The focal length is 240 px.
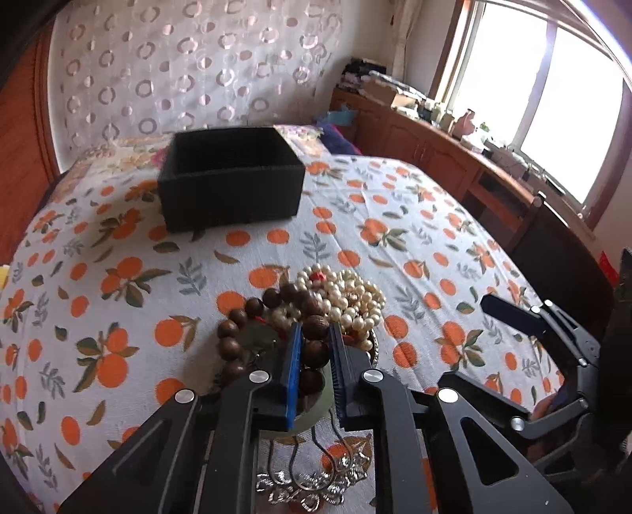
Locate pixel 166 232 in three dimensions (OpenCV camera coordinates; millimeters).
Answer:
(-138, -34, 193)

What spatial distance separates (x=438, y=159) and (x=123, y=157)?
5.415ft

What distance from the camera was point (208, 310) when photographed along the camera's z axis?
0.155 m

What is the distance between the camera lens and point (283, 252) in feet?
0.674

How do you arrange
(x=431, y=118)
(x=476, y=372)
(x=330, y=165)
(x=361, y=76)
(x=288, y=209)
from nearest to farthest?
(x=476, y=372)
(x=288, y=209)
(x=330, y=165)
(x=431, y=118)
(x=361, y=76)

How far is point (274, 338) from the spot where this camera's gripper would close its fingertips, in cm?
2.4

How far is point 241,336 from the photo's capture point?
0.134 metres

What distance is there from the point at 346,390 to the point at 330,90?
2.342 meters

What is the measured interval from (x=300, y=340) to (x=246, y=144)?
25.6cm

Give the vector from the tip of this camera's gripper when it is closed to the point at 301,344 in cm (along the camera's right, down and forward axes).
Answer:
(-0.6, 0.1, -2.1)

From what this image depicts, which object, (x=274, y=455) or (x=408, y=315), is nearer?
(x=274, y=455)

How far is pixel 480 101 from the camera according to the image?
1160 mm

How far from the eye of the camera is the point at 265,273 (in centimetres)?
18.7

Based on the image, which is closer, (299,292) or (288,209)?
(299,292)

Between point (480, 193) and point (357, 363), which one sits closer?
point (357, 363)

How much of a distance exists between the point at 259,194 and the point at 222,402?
0.173 metres

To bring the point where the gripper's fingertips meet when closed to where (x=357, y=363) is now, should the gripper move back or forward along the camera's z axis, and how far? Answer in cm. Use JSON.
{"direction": "back", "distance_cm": 4.2}

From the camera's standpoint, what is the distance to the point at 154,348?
0.127 m

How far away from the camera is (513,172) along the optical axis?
3.379ft

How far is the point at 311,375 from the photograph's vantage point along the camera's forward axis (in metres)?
0.113

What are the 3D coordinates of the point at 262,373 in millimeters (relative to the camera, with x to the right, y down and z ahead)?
(-19, 36, 78)

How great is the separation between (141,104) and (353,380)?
2106 mm

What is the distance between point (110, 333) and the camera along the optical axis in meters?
0.122

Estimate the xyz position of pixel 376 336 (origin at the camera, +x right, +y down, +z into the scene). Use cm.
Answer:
(4.4, 4.9, 16.9)

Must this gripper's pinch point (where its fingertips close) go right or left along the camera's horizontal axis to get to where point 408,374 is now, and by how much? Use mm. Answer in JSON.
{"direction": "right", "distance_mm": 66}

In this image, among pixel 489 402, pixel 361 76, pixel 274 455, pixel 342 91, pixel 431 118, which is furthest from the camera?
pixel 342 91

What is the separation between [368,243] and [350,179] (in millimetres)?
132
